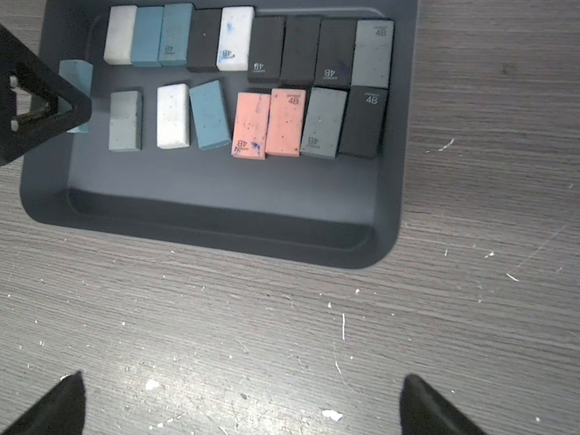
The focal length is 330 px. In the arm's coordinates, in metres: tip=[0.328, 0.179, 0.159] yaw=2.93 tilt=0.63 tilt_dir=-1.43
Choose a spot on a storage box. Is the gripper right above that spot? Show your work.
Storage box: at (221, 223)
Going straight down, the gripper lands at: (300, 304)
Error right in the picture ≈ -0.059 m
Error up in the picture ≈ 0.056 m
Picture right, in the arm's axes = (cos(yaw), sin(yaw)) = (cos(2.93), sin(2.93)) = (-0.978, 0.210)
Picture up, in the arm's axes = (-sin(yaw), cos(yaw)) = (-0.210, -0.978)
Move = error right × picture right + error up × picture up = -0.059 × (-0.978, 0.210) + 0.056 × (-0.210, -0.978) = (0.046, -0.067) m
Target = tip + move = (0.328, 0.179) + (0.046, -0.067) = (0.374, 0.112) m
Length of the move = √(0.046² + (-0.067)²) = 0.081 m
Lined up (within 0.02 m)? 0.081 ≥ 0.02, so no
